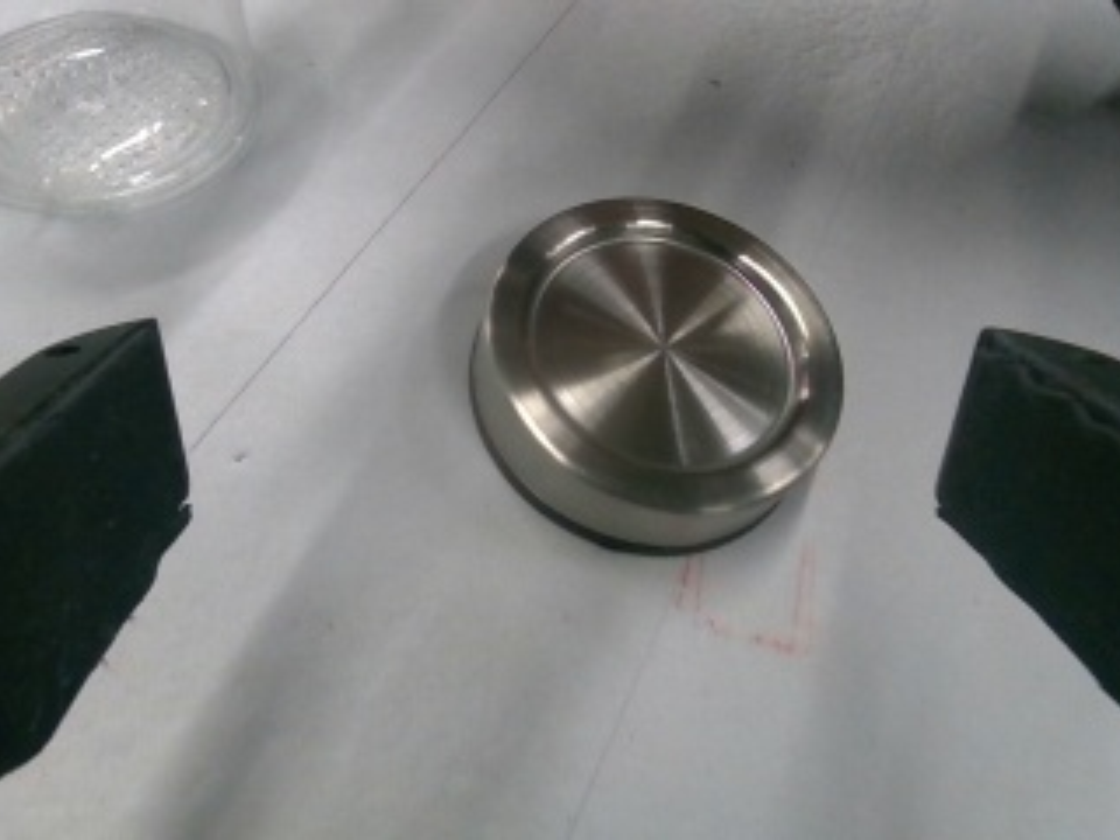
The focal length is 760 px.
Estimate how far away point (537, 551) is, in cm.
14.4
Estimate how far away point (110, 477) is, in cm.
7.1
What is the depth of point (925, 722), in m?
0.140
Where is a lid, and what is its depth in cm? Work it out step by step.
Pixel: (656, 369)
Edge pixels: (518, 244), (778, 503)
Span in pixels = sqrt((778 - 518)^2 + (503 - 244)^2) = 367 px
Physical span: about 7.0 cm
Depth = focal length * physical span / span in pixels = 760 * 7.0 / 367 = 14.5 cm
